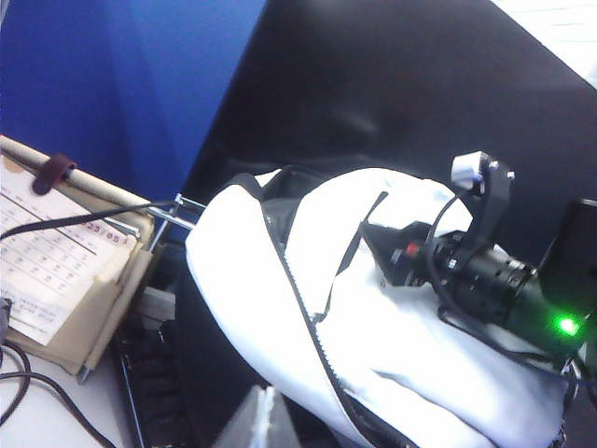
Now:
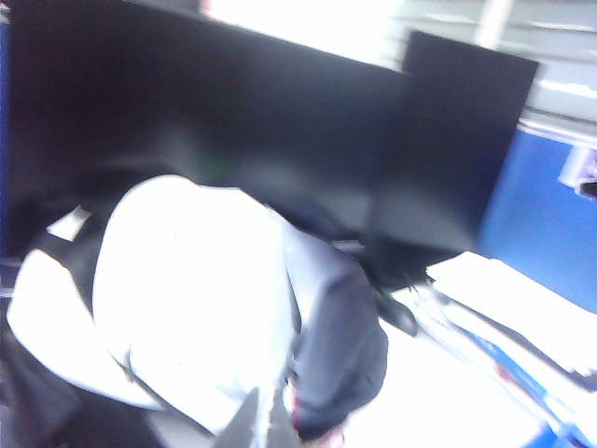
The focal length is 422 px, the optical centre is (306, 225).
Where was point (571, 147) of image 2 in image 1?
out of view
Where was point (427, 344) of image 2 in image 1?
out of view
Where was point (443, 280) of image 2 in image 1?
out of view
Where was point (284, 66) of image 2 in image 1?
[547, 79]
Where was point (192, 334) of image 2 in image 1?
[409, 343]
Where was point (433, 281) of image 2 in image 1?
out of view
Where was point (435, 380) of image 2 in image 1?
out of view
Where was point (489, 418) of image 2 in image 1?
out of view
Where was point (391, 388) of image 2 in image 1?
out of view
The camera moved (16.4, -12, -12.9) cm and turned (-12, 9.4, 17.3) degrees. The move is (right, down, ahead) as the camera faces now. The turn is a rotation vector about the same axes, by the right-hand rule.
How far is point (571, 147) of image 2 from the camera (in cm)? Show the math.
Same point in image 1: out of view, so can't triangulate
Estimated depth ≈ 90.3 cm
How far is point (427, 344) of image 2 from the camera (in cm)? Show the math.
Same point in image 1: out of view, so can't triangulate
Estimated depth ≈ 85.3 cm
